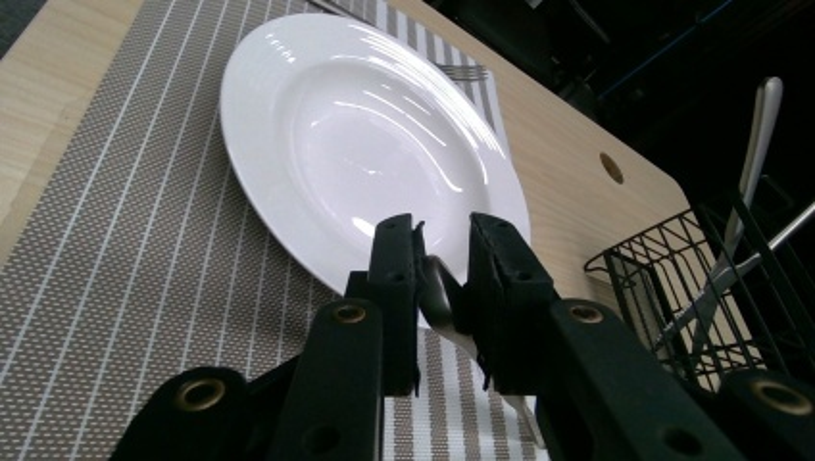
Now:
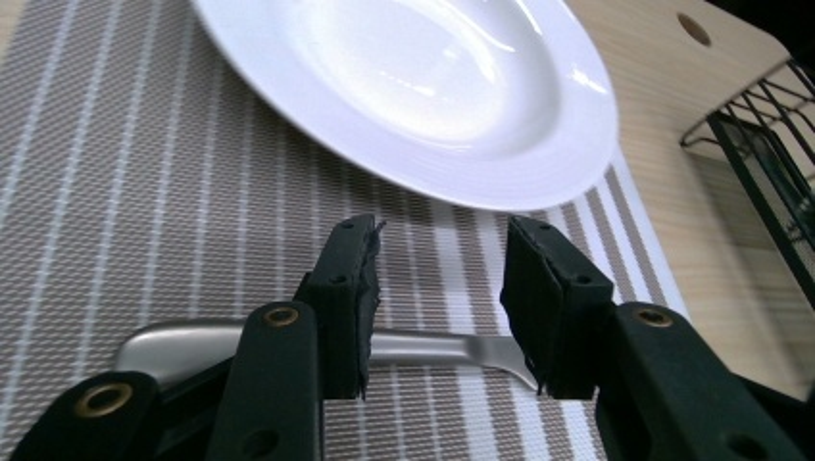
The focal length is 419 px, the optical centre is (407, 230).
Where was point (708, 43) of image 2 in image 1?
[620, 180]
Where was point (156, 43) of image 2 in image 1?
[182, 153]
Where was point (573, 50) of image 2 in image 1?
[506, 193]
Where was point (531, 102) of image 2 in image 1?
[468, 230]
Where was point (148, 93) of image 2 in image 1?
[170, 195]
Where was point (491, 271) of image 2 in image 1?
hidden
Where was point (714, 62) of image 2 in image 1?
[622, 197]
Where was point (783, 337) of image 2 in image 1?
hidden
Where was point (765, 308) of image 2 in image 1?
hidden
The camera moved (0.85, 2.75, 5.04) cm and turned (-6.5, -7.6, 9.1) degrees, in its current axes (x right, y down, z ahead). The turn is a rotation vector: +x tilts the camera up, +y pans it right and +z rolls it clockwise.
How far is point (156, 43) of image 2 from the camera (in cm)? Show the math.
Same point in image 1: (182, 153)
Lens distortion: small
Corrected for the turn = (182, 153) rotated by (6.5, 7.6, -9.1) degrees = (233, 140)
Parallax in y = 140 - 43 = 97 px
Pixels from centre = 140 - 230 = -90 px
Depth = (focal length * move down - pixels from centre * move ahead) / parallax = (419 * 2.75 - (-90) * 5.04) / 97 = (1152.25 - (-453.6)) / 97 = 1605.85 / 97 = 16.6 cm
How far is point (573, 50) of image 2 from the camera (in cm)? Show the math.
Same point in image 1: (506, 193)
Lens distortion: small
Corrected for the turn = (506, 193) rotated by (6.5, 7.6, -9.1) degrees = (558, 121)
Parallax in y = 121 - 50 = 71 px
Pixels from centre = 121 - 230 = -109 px
Depth = (focal length * move down - pixels from centre * move ahead) / parallax = (419 * 2.75 - (-109) * 5.04) / 71 = (1152.25 - (-549.36)) / 71 = 1701.61 / 71 = 24.0 cm
